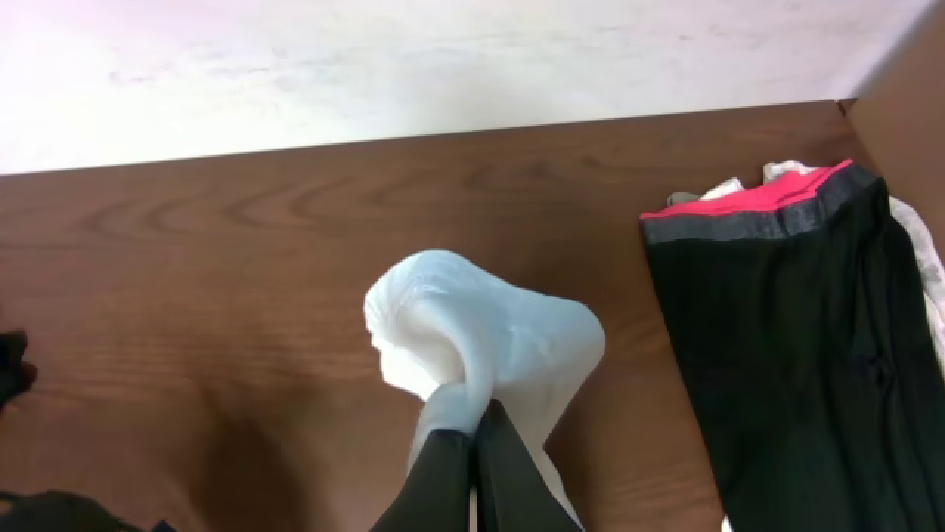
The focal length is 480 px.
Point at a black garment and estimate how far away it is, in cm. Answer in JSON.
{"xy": [783, 325], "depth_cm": 52.2}
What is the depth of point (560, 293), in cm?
58.0
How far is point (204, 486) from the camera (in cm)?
49.5
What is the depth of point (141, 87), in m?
0.59
